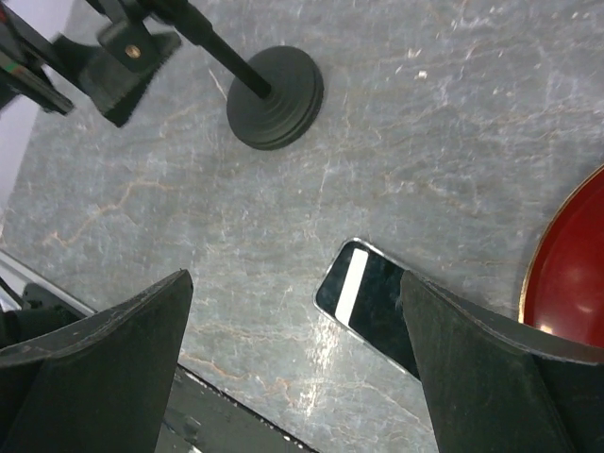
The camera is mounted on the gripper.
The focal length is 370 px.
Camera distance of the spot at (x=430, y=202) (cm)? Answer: roughly 31.3 centimetres
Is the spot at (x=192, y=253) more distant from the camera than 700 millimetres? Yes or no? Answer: no
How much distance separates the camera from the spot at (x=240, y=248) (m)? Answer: roughly 0.390 metres
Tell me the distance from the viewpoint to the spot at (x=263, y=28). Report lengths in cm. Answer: roughly 41.9 centimetres
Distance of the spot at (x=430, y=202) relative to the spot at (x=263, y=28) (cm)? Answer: roughly 27.8 centimetres
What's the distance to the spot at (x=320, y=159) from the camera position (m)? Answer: roughly 0.364 metres
